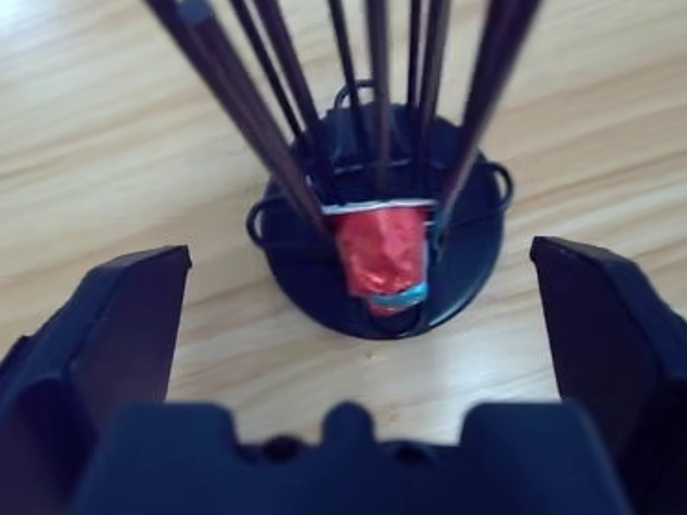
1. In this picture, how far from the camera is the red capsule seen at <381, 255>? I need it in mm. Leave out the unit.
154
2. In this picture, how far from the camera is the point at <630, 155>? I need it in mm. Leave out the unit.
253
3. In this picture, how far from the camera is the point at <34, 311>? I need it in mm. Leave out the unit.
265
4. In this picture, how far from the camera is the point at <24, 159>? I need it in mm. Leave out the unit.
279
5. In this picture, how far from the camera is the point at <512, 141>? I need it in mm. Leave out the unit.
258
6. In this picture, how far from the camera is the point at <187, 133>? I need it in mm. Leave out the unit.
274
